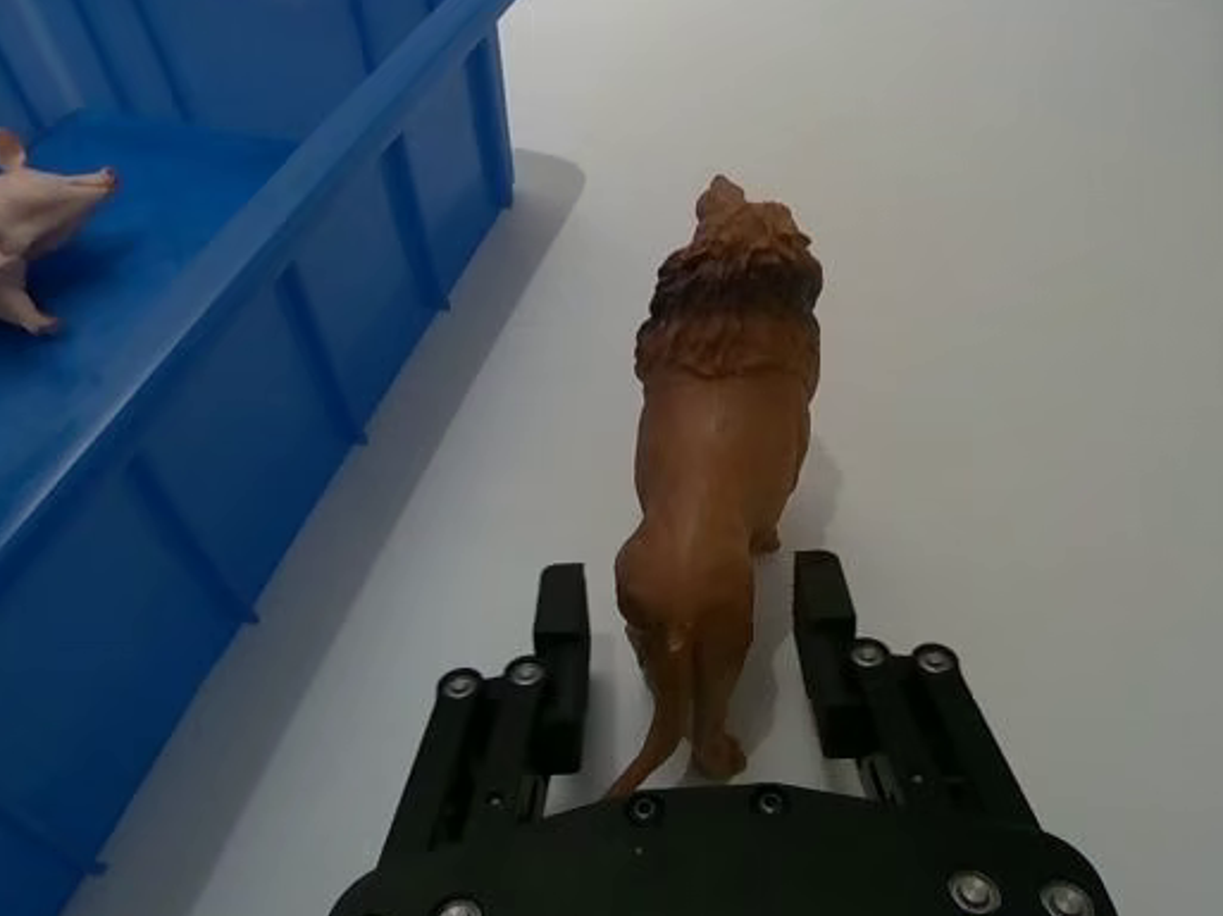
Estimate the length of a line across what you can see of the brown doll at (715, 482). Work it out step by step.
Real size ≈ 9.6 cm
Edge pixels: (691, 742), (743, 192)
Size in pixels = sqrt((743 - 691)^2 + (742 - 192)^2) = 552 px
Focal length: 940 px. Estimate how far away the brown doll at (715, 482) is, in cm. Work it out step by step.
Distance = focal length * real size / size in pixels = 940 * 9.6 / 552 = 16.3 cm
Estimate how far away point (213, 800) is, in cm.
16.3
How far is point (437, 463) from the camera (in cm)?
21.5
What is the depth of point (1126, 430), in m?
0.220
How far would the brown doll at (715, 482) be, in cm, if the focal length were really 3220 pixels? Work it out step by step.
Distance = focal length * real size / size in pixels = 3220 * 9.6 / 552 = 56.0 cm
